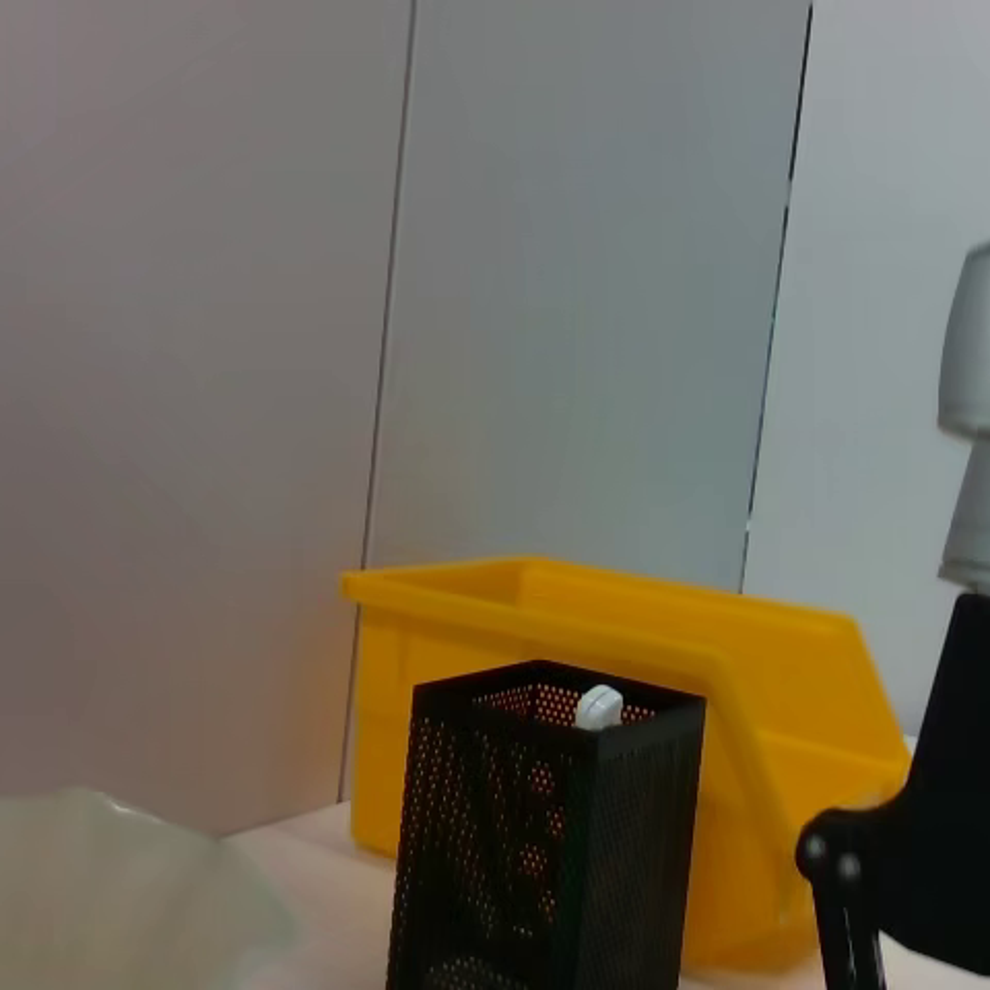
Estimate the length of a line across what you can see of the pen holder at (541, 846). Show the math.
Physical size ~ 9.7 cm
Edges: (400, 819), (691, 847)
Size in the image = sqrt((691 - 400)**2 + (847 - 819)**2) = 292 px
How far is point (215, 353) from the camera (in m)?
0.51
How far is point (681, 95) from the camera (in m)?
0.79
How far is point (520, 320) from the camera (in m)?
0.68
